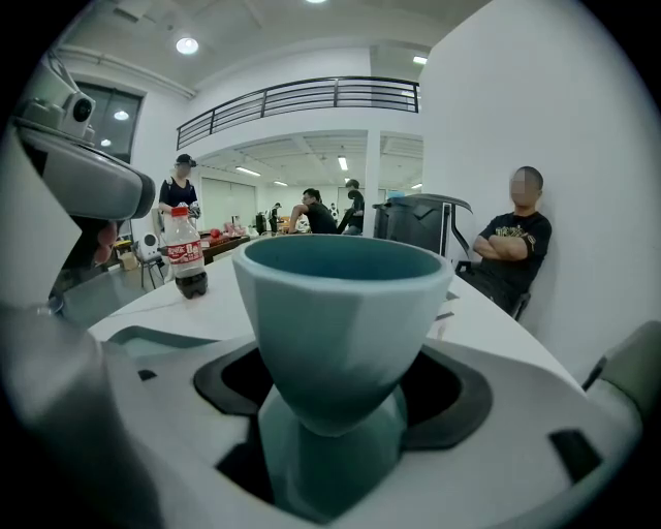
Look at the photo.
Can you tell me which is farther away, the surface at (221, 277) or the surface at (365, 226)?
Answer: the surface at (365, 226)
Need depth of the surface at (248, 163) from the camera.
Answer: 3.95 metres
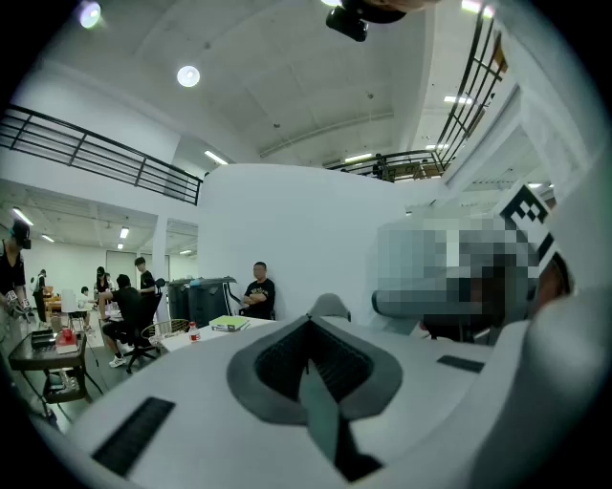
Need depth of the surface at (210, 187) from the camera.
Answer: 2.97 metres
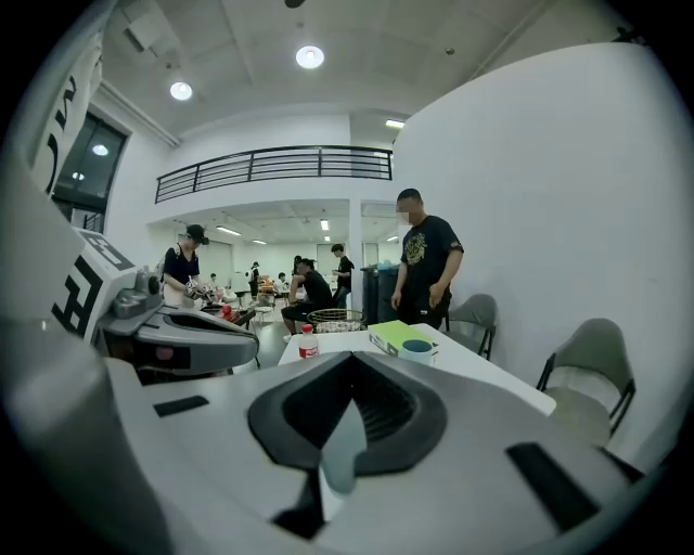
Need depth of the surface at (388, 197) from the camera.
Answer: 3.08 metres
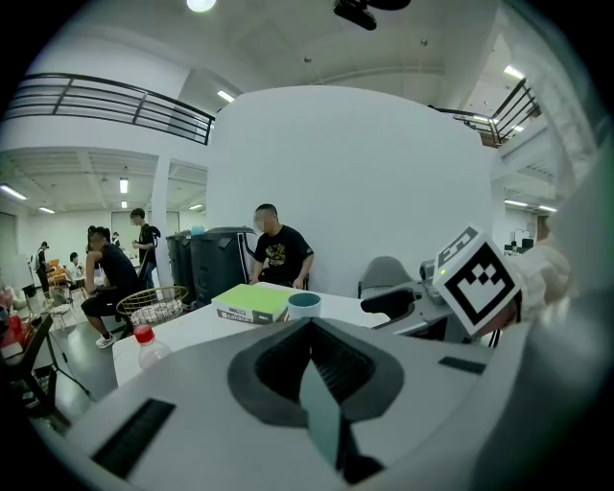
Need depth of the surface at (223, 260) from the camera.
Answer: 1.21 metres
